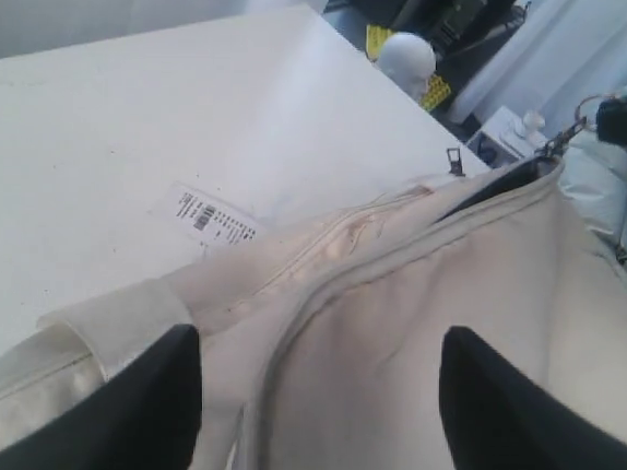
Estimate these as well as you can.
Question: Quick one: depth of the point at (330, 104)?
1. 157 millimetres 2. 1546 millimetres 3. 336 millimetres 4. 721 millimetres
Answer: 4.

Question: Next, the distance between the point at (312, 189) and the point at (568, 38).
1. 3761 millimetres 2. 7683 millimetres 3. 1841 millimetres 4. 901 millimetres
Answer: 3.

Question: depth of the point at (190, 176)
1. 530 millimetres 2. 1785 millimetres 3. 3276 millimetres 4. 973 millimetres
Answer: 1.

Question: closer one? the point at (47, 385) / the point at (312, 189)
1. the point at (312, 189) 2. the point at (47, 385)
Answer: 2.

Question: How far back from the lens is the point at (166, 180)?
1. 514 millimetres 2. 1033 millimetres
Answer: 1.

Question: If I'm looking through this camera, how far away is the point at (568, 38)?
1. 1244 millimetres 2. 3249 millimetres 3. 5250 millimetres 4. 2011 millimetres
Answer: 4.

